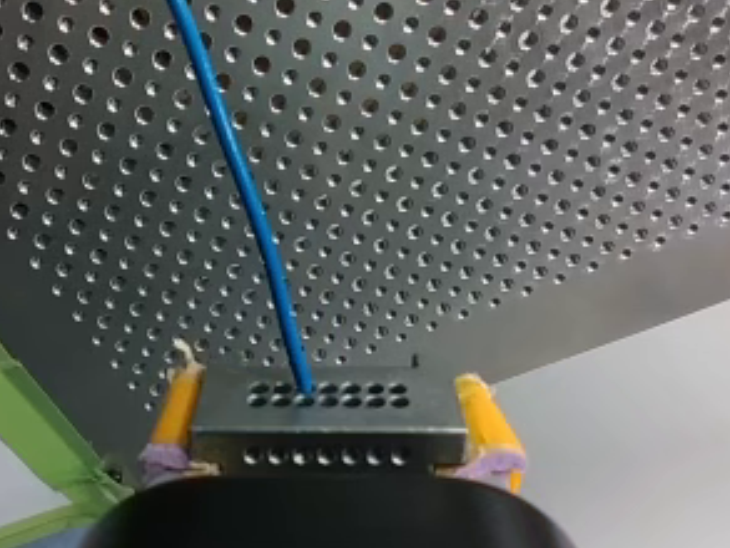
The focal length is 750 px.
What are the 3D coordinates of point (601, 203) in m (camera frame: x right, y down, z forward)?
(0.131, -0.039, 0.427)

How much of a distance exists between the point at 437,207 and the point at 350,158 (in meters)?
0.058

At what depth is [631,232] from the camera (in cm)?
44.3

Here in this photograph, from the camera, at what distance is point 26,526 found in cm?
51.5

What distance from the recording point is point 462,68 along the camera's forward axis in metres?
0.366

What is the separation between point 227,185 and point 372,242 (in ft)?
0.285

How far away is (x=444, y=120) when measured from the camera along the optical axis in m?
0.381

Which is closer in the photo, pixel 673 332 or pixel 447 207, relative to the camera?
pixel 447 207

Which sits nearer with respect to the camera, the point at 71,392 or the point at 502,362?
the point at 71,392

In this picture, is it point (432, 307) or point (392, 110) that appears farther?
point (432, 307)

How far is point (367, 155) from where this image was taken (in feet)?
1.260

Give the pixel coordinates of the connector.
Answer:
[330, 422]

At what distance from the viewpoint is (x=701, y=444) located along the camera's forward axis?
586 mm

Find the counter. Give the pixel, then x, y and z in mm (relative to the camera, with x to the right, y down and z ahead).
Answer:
(536, 153), at (90, -63, 401)

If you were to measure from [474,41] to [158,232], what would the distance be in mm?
185

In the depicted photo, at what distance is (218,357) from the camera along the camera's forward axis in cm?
44.5

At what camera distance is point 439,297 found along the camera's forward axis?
447 millimetres

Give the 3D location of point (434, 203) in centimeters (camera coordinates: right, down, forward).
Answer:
(3.7, -3.8, 40.8)

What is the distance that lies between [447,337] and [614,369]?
12.7cm
